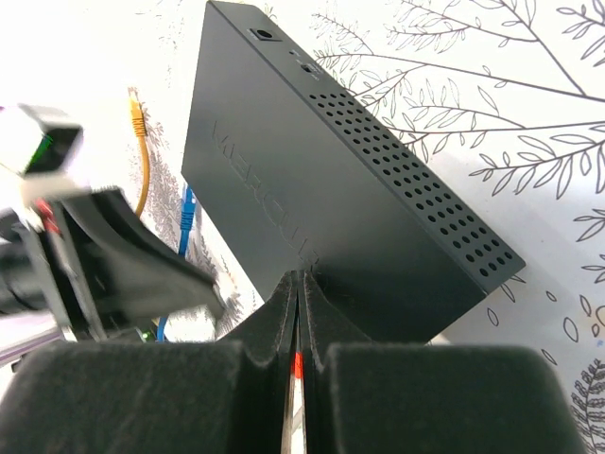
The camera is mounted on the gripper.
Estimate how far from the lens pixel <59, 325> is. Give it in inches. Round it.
10 in.

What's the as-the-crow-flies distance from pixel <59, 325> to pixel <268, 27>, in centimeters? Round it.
23 cm.

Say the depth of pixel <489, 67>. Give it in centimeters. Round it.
10 cm.

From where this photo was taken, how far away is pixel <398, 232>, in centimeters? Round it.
11 cm.

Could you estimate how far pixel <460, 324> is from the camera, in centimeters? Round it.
13 cm.

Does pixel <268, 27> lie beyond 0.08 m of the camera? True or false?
True.

